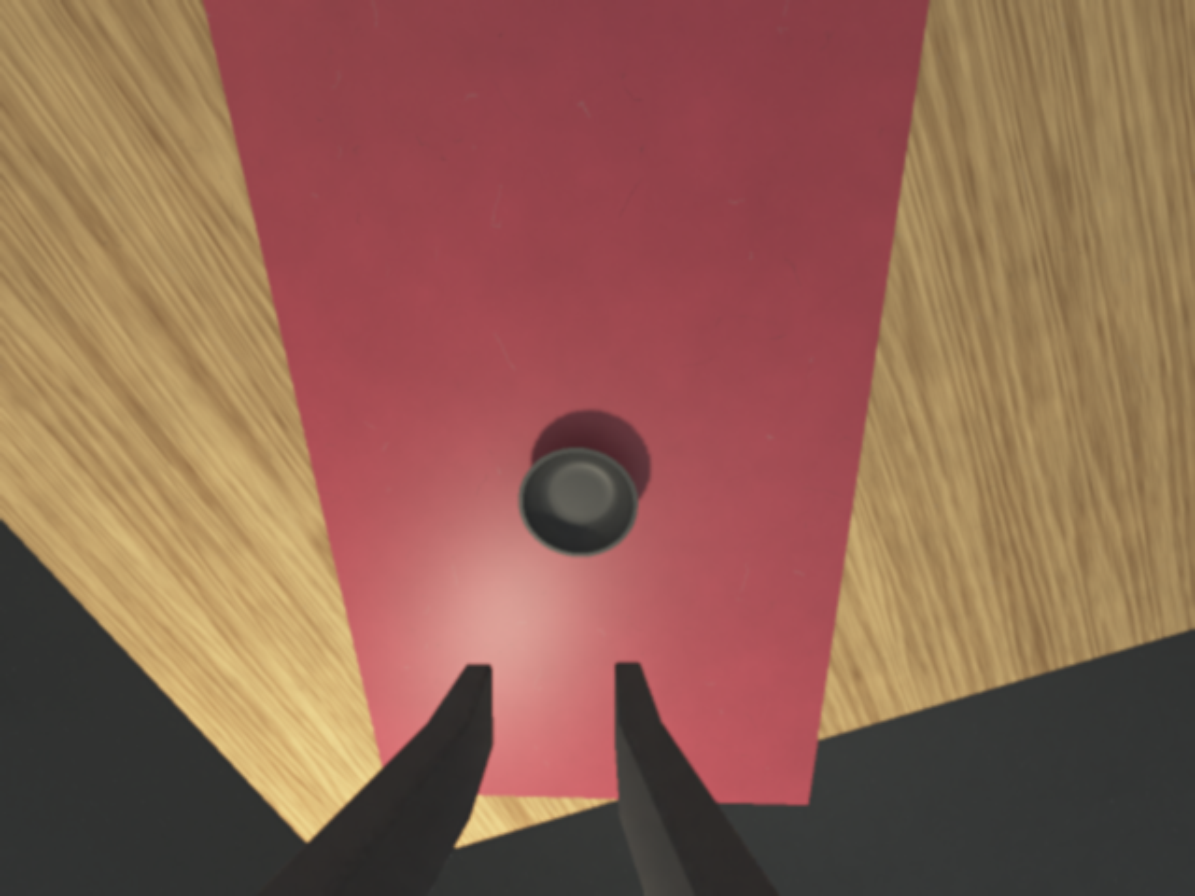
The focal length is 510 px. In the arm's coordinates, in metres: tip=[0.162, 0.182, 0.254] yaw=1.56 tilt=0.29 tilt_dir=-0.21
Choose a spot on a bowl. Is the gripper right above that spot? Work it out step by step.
Bowl: at (577, 503)
Going straight down, the gripper lands at: (598, 426)
Gap right in the picture ≈ -0.013 m
Gap up in the picture ≈ -0.054 m
Picture right, in the arm's axes = (cos(yaw), sin(yaw)) = (cos(1.56), sin(1.56)) = (0.011, 1.000)
Picture up, in the arm's axes = (-sin(yaw), cos(yaw)) = (-1.000, 0.011)
Move = gap right × picture right + gap up × picture up = -0.013 × (0.011, 1.000) + (-0.054) × (-1.000, 0.011) = (0.054, -0.014) m
Goal = tip + move = (0.162, 0.182) + (0.054, -0.014) = (0.216, 0.168) m
Distance to move = √(0.054² + (-0.014)²) = 0.056 m
Lined up (within 0.02 m)? 0.056 ≥ 0.02, so no
